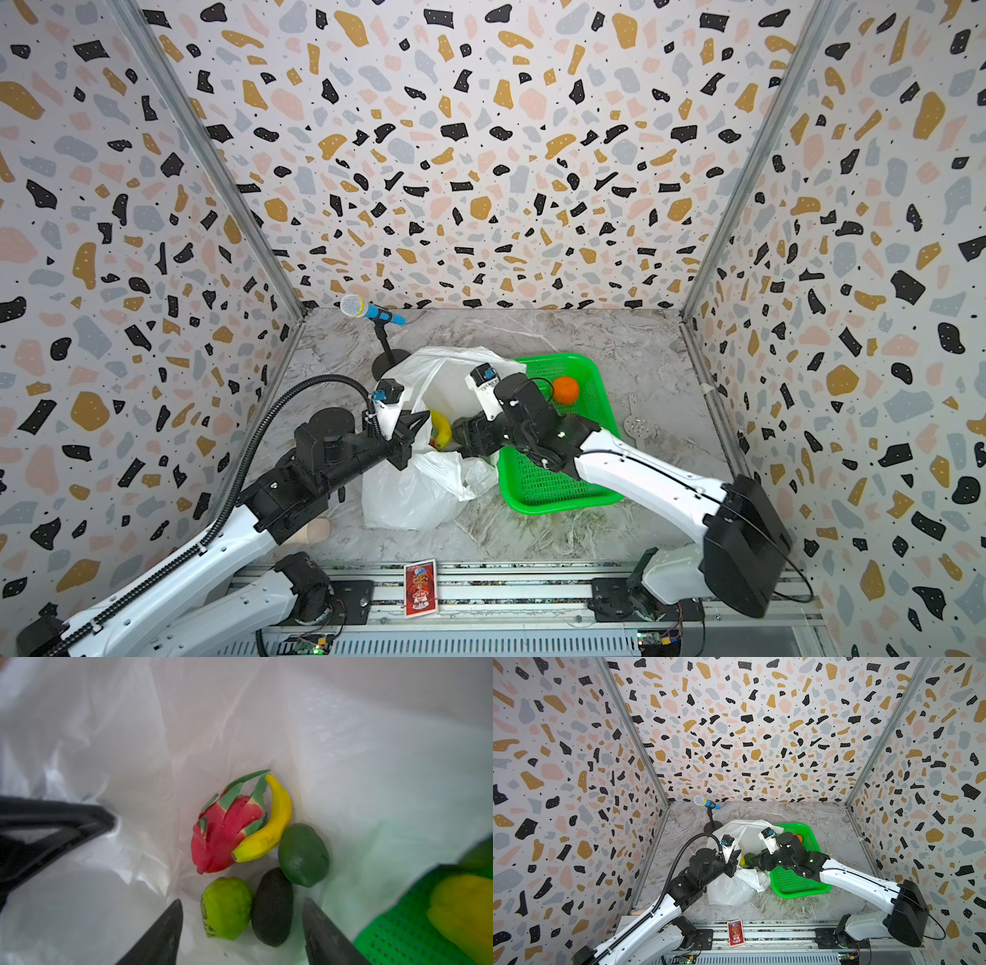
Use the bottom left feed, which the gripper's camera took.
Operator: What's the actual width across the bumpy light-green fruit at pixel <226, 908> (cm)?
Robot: 6.6
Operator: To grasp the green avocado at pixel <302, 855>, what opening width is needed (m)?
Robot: 0.061
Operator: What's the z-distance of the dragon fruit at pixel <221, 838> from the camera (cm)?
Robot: 23.8
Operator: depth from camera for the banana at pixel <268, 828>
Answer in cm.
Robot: 25.1
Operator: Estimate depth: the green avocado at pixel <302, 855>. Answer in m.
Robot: 0.212
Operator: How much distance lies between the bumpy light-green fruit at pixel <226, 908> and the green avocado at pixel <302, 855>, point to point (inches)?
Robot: 4.4
